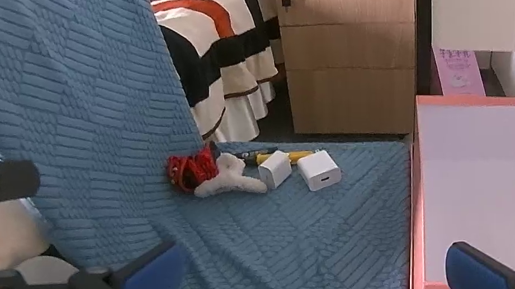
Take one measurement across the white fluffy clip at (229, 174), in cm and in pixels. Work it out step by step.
Physical size ≈ 5.9 cm
Edges: (228, 153), (231, 191)
Size in the image = sqrt((231 - 228)^2 + (191 - 153)^2) = 38 px
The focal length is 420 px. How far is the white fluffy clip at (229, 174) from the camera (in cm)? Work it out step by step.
Distance from the camera = focal length * physical size / size in the image = 420 * 5.9 / 38 = 65.2 cm
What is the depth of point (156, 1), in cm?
103.7
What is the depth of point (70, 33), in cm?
43.9
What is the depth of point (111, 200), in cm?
50.8
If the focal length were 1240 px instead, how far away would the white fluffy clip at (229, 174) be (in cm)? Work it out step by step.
Distance from the camera = focal length * physical size / size in the image = 1240 * 5.9 / 38 = 192.5 cm
